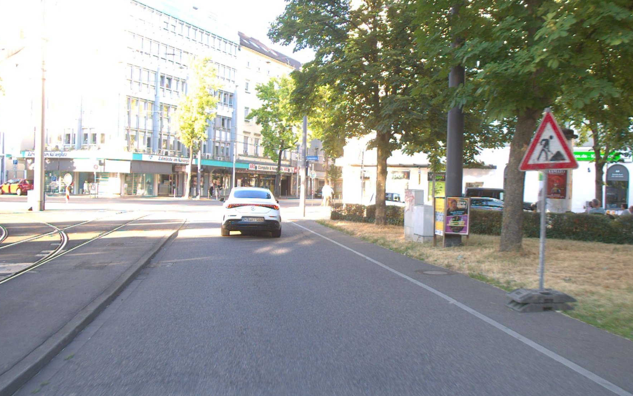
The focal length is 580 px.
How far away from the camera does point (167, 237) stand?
15930 millimetres

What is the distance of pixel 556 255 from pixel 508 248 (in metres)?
0.93

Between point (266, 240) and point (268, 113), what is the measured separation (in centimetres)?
5678

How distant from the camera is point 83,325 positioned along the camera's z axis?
6.20m

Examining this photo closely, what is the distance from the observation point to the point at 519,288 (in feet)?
25.1

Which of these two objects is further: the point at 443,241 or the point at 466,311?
the point at 443,241

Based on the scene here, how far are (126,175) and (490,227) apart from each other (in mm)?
43727

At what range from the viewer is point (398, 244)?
15.1 meters

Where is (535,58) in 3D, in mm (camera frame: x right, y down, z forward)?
(3746, -2274, 9797)

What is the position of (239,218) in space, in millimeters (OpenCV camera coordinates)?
(-2177, 549, 16351)

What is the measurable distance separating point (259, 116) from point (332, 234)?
53.4 m

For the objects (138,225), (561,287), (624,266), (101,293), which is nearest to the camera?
(101,293)

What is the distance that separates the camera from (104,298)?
7.57m

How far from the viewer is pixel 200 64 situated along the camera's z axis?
5787 cm

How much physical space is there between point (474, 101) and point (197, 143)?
187 feet

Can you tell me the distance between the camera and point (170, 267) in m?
10.9

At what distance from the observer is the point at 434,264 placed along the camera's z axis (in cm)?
1158

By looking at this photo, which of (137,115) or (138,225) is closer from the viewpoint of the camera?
(138,225)

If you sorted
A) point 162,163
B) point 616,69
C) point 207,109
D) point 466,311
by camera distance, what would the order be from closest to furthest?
point 466,311 → point 616,69 → point 162,163 → point 207,109

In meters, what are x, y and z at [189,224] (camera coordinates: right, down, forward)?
(-4.74, 0.93, 21.51)

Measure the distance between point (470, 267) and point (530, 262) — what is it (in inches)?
43.1

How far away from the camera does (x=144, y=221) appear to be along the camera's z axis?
21957 mm
